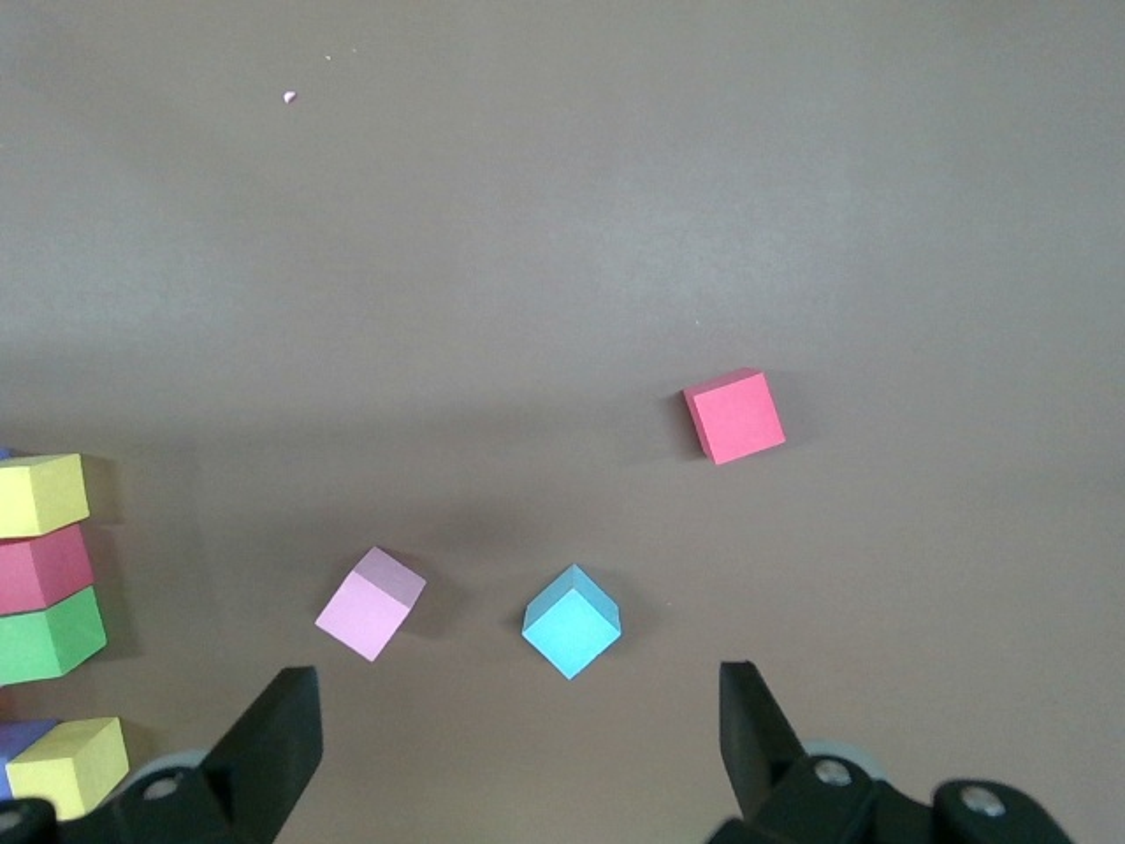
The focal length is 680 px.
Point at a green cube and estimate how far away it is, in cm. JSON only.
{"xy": [44, 642], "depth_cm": 57.8}
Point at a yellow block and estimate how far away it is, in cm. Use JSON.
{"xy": [41, 487], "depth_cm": 57.2}
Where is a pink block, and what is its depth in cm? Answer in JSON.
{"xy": [732, 408], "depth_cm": 54.3}
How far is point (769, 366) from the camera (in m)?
0.596
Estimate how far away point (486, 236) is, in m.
0.583
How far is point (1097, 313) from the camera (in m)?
0.584
